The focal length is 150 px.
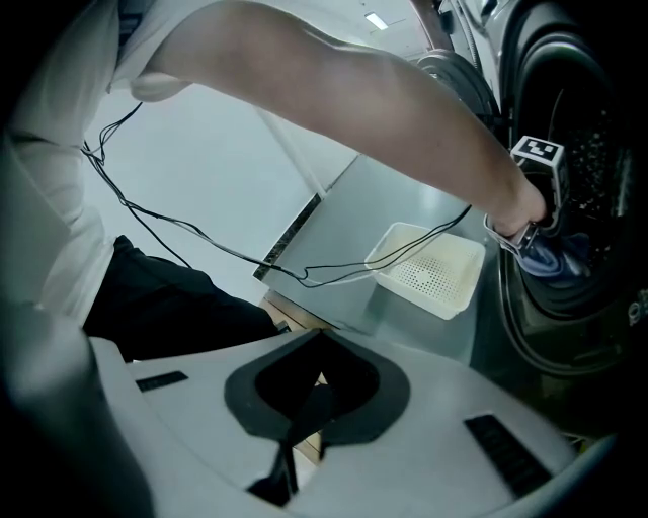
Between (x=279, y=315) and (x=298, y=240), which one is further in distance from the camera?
(x=298, y=240)

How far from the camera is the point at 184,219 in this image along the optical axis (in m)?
0.68

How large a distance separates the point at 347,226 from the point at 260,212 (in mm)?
626

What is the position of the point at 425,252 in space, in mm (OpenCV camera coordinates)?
(432, -9, 584)

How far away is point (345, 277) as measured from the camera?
0.76 meters

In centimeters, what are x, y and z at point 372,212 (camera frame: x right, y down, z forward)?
(31.1, -27.6, 96.6)

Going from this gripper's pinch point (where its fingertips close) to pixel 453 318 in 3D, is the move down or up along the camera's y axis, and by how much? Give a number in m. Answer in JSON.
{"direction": "down", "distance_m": 0.168}

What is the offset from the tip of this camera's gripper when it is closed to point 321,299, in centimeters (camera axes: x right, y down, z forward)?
(-1.2, 17.6, 63.7)

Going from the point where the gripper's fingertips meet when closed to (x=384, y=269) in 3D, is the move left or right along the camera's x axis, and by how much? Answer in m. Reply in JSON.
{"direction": "right", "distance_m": 0.266}

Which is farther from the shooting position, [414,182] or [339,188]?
[339,188]

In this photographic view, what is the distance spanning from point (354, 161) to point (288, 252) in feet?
4.72

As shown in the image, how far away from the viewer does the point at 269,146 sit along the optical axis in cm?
98.1

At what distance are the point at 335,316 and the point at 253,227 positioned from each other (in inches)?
31.79

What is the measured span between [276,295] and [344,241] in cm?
62.5

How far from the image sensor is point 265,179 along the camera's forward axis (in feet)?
3.33

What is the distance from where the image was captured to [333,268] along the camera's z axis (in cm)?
83.0

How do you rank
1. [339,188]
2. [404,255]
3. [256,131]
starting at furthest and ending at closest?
[339,188], [256,131], [404,255]

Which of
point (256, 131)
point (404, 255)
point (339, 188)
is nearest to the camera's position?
point (404, 255)

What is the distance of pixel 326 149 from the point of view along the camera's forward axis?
1.40 m

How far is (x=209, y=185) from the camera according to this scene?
750 millimetres

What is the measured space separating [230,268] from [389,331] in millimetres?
986

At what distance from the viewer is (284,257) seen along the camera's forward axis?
1.13m

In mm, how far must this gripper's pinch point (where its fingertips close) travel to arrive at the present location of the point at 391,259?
624

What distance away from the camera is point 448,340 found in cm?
38.2

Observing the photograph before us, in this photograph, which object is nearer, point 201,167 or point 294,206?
point 201,167

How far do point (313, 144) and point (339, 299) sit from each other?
140.5 cm

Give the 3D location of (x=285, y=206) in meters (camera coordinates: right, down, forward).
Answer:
(-0.322, -0.382, 1.168)
